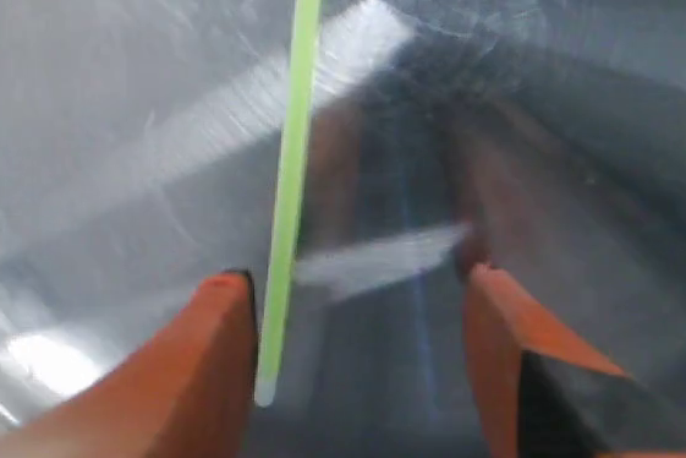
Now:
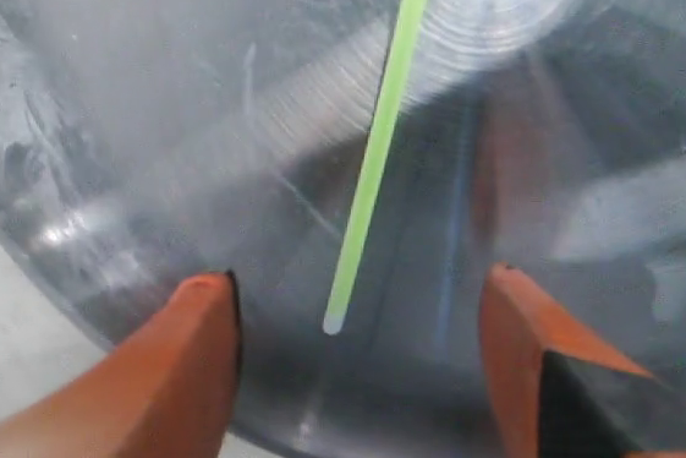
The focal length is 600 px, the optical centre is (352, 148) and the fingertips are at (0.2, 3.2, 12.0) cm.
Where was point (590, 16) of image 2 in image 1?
[474, 58]
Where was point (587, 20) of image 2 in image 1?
[472, 62]
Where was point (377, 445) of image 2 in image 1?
out of view
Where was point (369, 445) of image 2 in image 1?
out of view
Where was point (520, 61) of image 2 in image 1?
[413, 107]
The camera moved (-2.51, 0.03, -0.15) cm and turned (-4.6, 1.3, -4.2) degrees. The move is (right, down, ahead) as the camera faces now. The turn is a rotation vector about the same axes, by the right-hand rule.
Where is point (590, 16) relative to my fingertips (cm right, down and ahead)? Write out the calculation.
Match in image 1: (474, 58)
Lens distortion: small
With the camera's turn undone = (474, 58) rotated by (4.6, -1.3, 4.2) degrees = (470, 17)
Parallax in x = 470 - 590 = -120 px
Pixels from centre = 470 - 352 = 118 px
Depth = (focal length * move right - pixels from centre * move ahead) / parallax = (600 * (-2.51) - 118 * (-0.15)) / (-120) = (-1506 - (-17.7)) / (-120) = -1488.3 / (-120) = 12.4 cm
Right of the camera = (x - centre x) * depth / focal length = (590 - 352) * 12.4 / 600 = 4.9 cm
Down from the camera = (y - centre y) * depth / focal length = (16 - 148) * 12.4 / 600 = -2.7 cm
From the fingertips = (right, down, depth) - fingertips = (4.9, -2.7, 12.4) - (0.2, 3.2, 12.0) = (4.7, -5.9, 0.4) cm
Would closing now pinch that exact spot? no
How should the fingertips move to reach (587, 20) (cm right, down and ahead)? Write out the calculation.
Match in image 1: (472, 62)
Lens distortion: small
With the camera's turn undone = (472, 62) rotated by (4.6, -1.3, 4.2) degrees = (467, 21)
Parallax in x = 467 - 587 = -120 px
Pixels from centre = 467 - 352 = 115 px
Depth = (focal length * move right - pixels from centre * move ahead) / parallax = (600 * (-2.51) - 115 * (-0.15)) / (-120) = (-1506 - (-17.25)) / (-120) = -1488.75 / (-120) = 12.4 cm
Right of the camera = (x - centre x) * depth / focal length = (587 - 352) * 12.4 / 600 = 4.9 cm
Down from the camera = (y - centre y) * depth / focal length = (20 - 148) * 12.4 / 600 = -2.6 cm
From the fingertips = (right, down, depth) - fingertips = (4.9, -2.6, 12.4) - (0.2, 3.2, 12.0) = (4.7, -5.8, 0.4) cm
Would closing now pinch that exact spot? no
